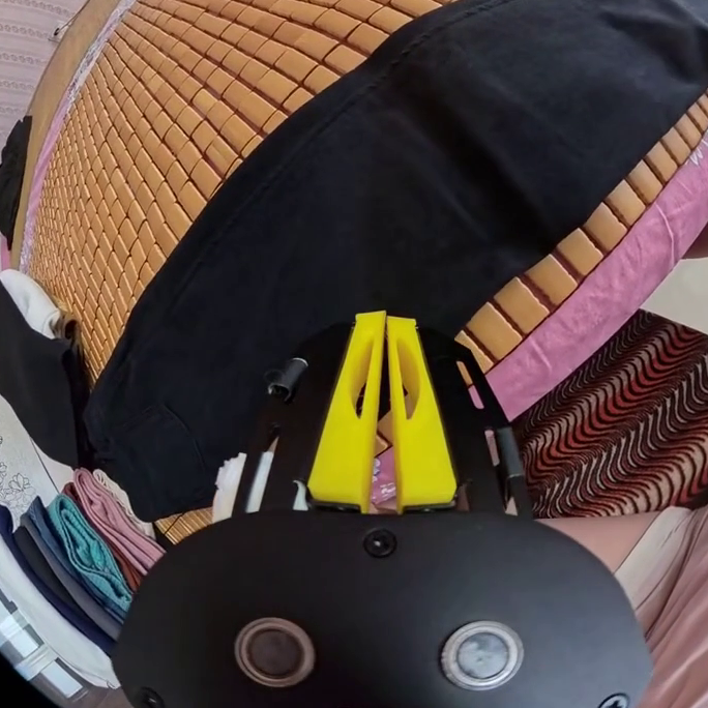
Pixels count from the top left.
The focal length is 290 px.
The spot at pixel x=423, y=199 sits 6 in from the camera.
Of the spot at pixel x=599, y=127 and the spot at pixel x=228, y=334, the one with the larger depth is the spot at pixel x=228, y=334.
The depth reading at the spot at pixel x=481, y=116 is 5 in.
